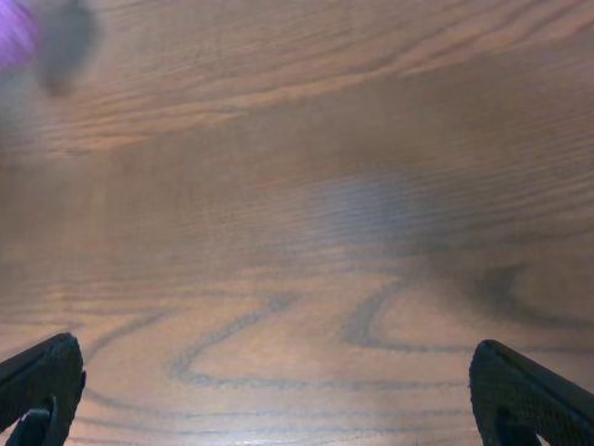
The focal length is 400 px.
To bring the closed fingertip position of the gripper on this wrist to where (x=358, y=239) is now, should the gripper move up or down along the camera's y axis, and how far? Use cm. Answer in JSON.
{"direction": "up", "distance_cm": 2.2}

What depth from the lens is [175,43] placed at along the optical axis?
440 mm

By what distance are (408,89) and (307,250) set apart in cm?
16.6

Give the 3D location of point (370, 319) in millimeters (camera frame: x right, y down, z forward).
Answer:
(52, 68, 290)

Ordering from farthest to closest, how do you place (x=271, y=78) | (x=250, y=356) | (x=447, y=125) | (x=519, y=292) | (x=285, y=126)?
(x=271, y=78), (x=285, y=126), (x=447, y=125), (x=250, y=356), (x=519, y=292)

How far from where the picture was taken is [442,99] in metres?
0.341

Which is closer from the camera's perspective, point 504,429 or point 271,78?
point 504,429

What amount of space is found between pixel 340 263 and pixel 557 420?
0.794 ft

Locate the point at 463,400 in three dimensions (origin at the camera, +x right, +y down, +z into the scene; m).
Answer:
(0.105, 0.113, 0.260)

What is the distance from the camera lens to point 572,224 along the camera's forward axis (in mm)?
285

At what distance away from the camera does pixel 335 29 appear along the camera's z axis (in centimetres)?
39.5

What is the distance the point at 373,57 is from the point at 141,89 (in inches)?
9.64

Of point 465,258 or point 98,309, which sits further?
point 98,309

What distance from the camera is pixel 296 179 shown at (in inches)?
13.55

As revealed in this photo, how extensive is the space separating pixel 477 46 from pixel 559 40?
0.201 ft

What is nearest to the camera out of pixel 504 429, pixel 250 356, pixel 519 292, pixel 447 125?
pixel 504 429

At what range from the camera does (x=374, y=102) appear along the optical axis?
35.4 centimetres

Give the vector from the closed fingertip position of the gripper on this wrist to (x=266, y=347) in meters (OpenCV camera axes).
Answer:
(-0.017, 0.058, 0.204)

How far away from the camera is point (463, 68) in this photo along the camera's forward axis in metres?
0.347

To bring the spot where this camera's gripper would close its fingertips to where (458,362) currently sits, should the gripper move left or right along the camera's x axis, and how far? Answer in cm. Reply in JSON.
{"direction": "right", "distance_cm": 11.1}

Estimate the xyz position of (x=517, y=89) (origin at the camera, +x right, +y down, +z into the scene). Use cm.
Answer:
(17.6, -10.6, 33.0)

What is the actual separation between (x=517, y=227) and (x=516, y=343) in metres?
0.080

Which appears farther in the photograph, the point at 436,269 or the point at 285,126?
the point at 285,126

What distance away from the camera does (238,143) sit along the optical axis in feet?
1.218

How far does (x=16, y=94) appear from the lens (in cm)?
47.3

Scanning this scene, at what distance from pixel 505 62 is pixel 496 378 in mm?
331

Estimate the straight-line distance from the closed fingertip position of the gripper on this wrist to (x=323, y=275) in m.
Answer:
0.216
